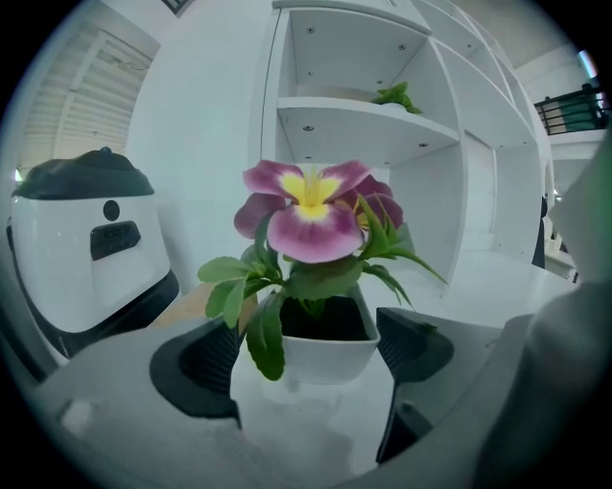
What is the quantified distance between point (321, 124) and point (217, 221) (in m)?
0.471

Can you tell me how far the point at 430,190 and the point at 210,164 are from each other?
639 millimetres

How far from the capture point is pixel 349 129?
0.167m

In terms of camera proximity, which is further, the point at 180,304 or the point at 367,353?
the point at 180,304

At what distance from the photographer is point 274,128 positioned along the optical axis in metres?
0.128

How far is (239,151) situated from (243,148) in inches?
0.63

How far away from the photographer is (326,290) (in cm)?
6.9

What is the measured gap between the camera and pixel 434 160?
190 millimetres

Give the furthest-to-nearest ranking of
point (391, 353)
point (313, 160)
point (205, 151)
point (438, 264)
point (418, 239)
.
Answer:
point (205, 151)
point (313, 160)
point (418, 239)
point (438, 264)
point (391, 353)

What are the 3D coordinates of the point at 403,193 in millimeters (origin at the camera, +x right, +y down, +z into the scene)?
(235, -124, 299)

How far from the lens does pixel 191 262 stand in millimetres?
532

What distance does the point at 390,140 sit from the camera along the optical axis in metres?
0.180

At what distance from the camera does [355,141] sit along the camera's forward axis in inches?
7.99

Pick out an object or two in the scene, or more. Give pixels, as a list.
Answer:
- small white pot (329, 360)

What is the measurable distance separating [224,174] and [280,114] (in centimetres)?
39.4

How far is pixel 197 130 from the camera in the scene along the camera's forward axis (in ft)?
1.280

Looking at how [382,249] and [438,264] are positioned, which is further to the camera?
[438,264]

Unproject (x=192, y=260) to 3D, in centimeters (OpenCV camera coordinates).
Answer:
(-48.7, 6.9, 52.9)
